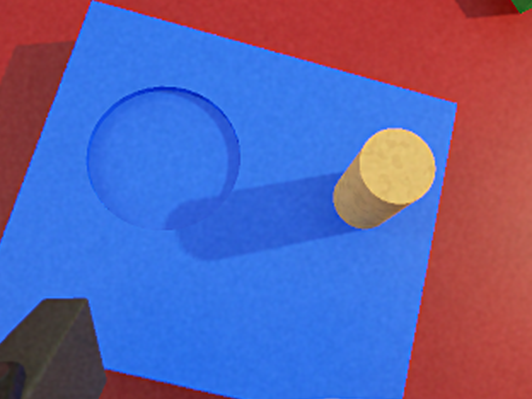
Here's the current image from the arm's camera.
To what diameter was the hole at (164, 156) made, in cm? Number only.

4.9

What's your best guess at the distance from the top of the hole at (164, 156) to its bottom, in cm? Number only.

0.4

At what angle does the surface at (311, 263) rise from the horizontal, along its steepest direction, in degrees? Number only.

0

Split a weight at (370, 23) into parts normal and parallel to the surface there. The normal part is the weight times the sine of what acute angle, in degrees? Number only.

90

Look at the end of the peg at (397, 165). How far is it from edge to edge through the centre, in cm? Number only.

2.1

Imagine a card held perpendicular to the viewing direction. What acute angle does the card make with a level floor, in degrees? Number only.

12

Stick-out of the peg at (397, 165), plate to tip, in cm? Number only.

4.3

